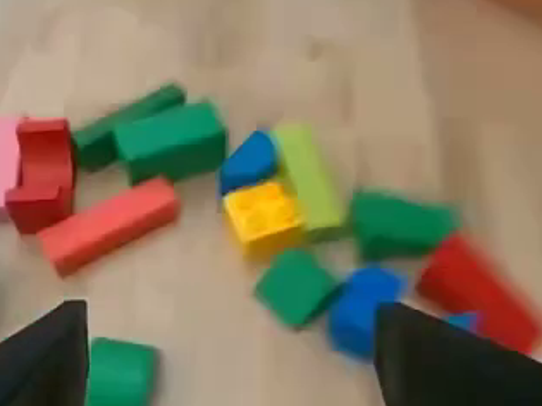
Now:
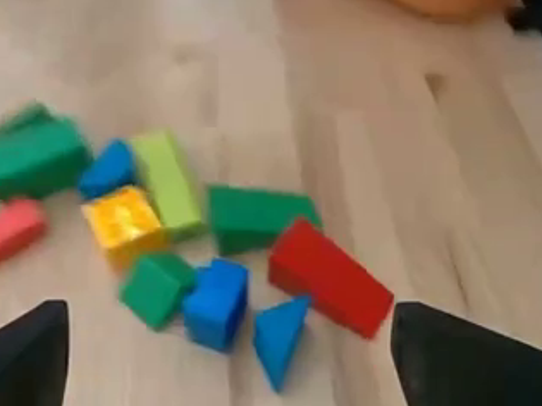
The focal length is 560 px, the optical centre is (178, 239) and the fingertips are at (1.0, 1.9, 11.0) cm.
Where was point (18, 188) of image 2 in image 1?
[154, 169]
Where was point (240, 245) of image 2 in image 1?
[383, 253]
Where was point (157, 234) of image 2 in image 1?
[296, 233]
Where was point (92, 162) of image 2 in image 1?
[230, 151]
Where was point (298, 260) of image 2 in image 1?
[454, 277]
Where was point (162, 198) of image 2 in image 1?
[304, 196]
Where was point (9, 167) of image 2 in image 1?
[147, 147]
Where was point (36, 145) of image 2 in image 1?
[176, 127]
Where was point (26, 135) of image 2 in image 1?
[166, 116]
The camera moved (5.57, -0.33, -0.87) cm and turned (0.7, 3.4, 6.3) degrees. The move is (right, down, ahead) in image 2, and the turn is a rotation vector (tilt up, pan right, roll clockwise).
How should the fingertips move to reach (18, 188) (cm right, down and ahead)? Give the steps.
Same point in image 1: (154, 169)
Lens distortion: small
With the camera's turn undone = (154, 169) rotated by (-0.7, -3.4, -6.3) degrees = (114, 181)
Disparity in x = 114 − 18 = 96 px
Pixels from centre = 114 − 178 = -64 px
Depth = (focal length × move right − pixels from centre × move ahead) ÷ disparity = (560 × 5.57 − (-64) × (-0.87)) ÷ 96 = (3119.2 − 55.68) ÷ 96 = 3063.52 ÷ 96 = 31.9 cm
Right of the camera = (x − centre x) × depth ÷ focal length = (18 − 178) × 31.9 ÷ 560 = -9.1 cm
Down from the camera = (y − centre y) × depth ÷ focal length = (188 − 239) × 31.9 ÷ 560 = -2.9 cm
Offset = (right, down, depth) − fingertips = (-9.1, -2.9, 31.9) − (1.0, 1.9, 11.0) = (-10.1, -4.8, 20.9) cm
Would the fingertips close on that exact spot? no
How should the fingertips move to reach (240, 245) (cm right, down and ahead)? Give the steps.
Same point in image 1: (383, 253)
Lens distortion: small
With the camera's turn undone = (383, 253) rotated by (-0.7, -3.4, -6.3) degrees = (347, 239)
Disparity in x = 347 − 240 = 107 px
Pixels from centre = 347 − 178 = 169 px
Depth = (focal length × move right − pixels from centre × move ahead) ÷ disparity = (560 × 5.57 − 169 × (-0.87)) ÷ 107 = (3119.2 − (-147.03)) ÷ 107 = 3266.23 ÷ 107 = 30.5 cm
Right of the camera = (x − centre x) × depth ÷ focal length = (240 − 178) × 30.5 ÷ 560 = 3.4 cm
Down from the camera = (y − centre y) × depth ÷ focal length = (245 − 239) × 30.5 ÷ 560 = 0.3 cm
Offset = (right, down, depth) − fingertips = (3.4, 0.3, 30.5) − (1.0, 1.9, 11.0) = (2.4, -1.6, 19.5) cm
Would the fingertips close on that exact spot? no
